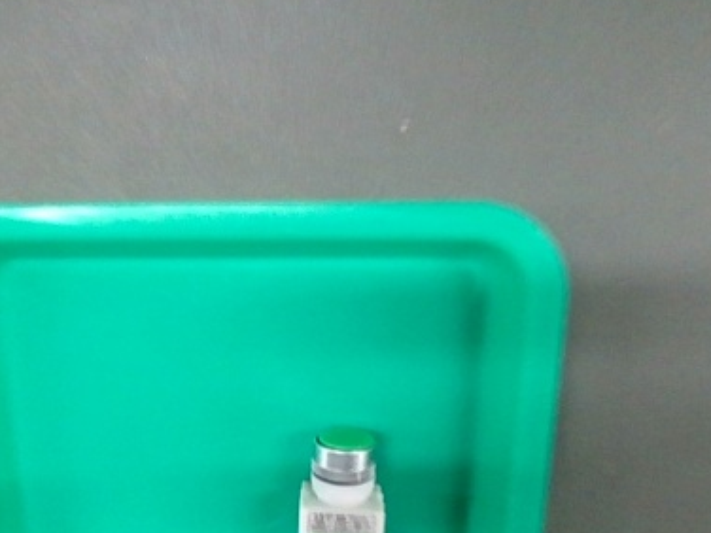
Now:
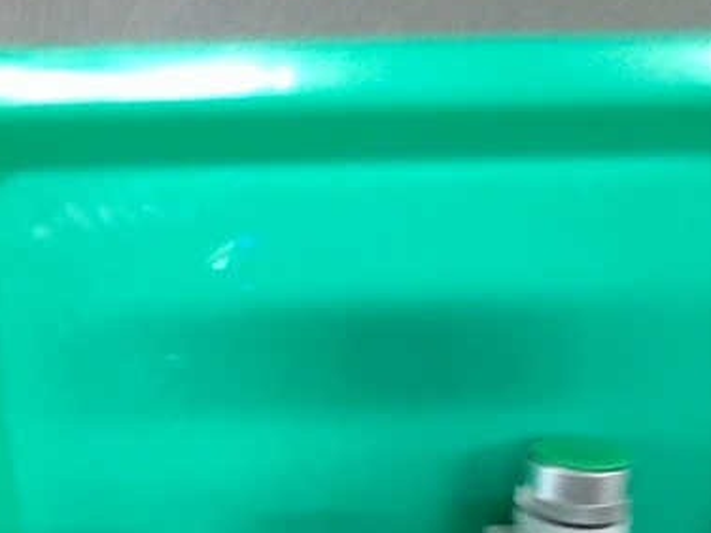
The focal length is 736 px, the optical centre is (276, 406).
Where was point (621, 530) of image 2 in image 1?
[367, 486]
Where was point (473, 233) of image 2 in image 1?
[286, 302]
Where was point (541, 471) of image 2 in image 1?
[321, 450]
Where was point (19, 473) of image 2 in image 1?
[17, 436]
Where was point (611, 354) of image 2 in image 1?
[376, 378]
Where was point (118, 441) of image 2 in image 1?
[75, 419]
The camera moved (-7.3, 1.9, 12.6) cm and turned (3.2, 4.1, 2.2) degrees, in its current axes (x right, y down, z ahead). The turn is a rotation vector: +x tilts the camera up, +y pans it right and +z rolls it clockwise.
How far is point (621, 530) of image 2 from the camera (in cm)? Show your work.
Same point in image 1: (367, 486)
Lens distortion: small
Corrected for the turn = (367, 486) rotated by (-3.2, -4.1, -2.2) degrees = (318, 525)
Shift in x = 318 − 621 = -303 px
Pixels from centre = 318 − 276 = 42 px
Depth = (focal length × move right − pixels from centre × move ahead) / shift = (736 × (-7.3) − 42 × 12.6) / (-303) = (-5372.8 − 529.2) / (-303) = -5902 / (-303) = 19.5 cm
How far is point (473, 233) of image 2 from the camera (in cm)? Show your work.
Same point in image 1: (286, 302)
Lens distortion: small
Corrected for the turn = (286, 302) rotated by (-3.2, -4.1, -2.2) degrees = (230, 344)
Shift in x = 230 − 473 = -243 px
Pixels from centre = 230 − 276 = -46 px
Depth = (focal length × move right − pixels from centre × move ahead) / shift = (736 × (-7.3) − (-46) × 12.6) / (-243) = (-5372.8 − (-579.6)) / (-243) = -4793.2 / (-243) = 19.7 cm
